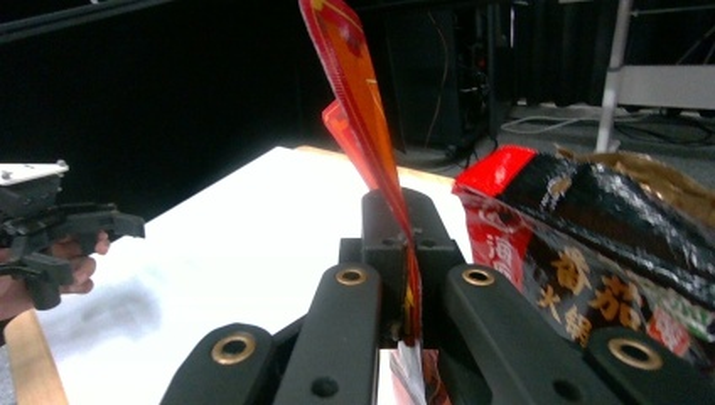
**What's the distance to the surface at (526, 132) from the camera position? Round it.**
~189 cm

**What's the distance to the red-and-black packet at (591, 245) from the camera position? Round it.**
~14 cm

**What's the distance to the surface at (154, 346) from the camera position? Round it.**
~41 cm

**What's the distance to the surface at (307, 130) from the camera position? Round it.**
~173 cm

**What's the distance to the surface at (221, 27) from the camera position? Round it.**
~131 cm

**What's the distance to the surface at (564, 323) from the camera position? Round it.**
~18 cm

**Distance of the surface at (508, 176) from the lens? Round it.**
~19 cm

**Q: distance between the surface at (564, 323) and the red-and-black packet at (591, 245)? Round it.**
~6 cm

